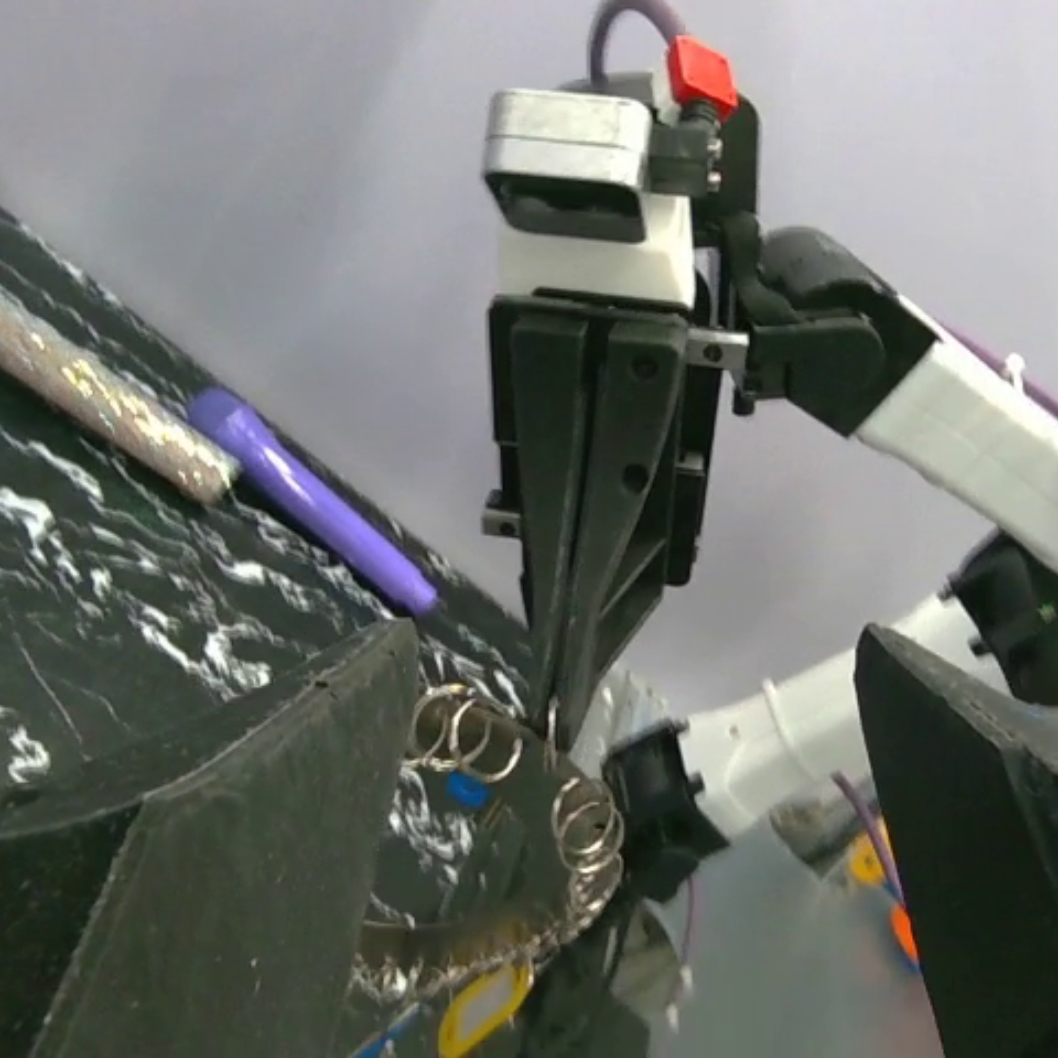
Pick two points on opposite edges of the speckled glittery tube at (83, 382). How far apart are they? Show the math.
Actual span ≈ 4.2 cm
Endpoints: (63, 411), (100, 361)
Span in pixels = √((100 - 63)² + (411 - 361)²) = 62 px
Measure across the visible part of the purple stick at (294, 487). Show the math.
Actual span ≈ 23.4 cm
Endpoints: (199, 395), (423, 611)
Span in pixels = √((423 - 199)² + (611 - 395)²) = 311 px
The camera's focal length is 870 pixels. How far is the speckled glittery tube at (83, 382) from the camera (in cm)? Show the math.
Distance = focal length × actual span / span in pixels = 870 × 4.2 / 62 = 58.9 cm
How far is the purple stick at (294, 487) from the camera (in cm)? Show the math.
Distance = focal length × actual span / span in pixels = 870 × 23.4 / 311 = 65.5 cm
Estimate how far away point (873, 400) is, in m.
0.366
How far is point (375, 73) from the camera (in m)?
0.657
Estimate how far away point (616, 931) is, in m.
0.575
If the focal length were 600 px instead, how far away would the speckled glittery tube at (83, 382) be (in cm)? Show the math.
Distance = focal length × actual span / span in pixels = 600 × 4.2 / 62 = 40.6 cm
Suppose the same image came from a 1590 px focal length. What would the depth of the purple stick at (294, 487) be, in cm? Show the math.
Distance = focal length × actual span / span in pixels = 1590 × 23.4 / 311 = 119.6 cm
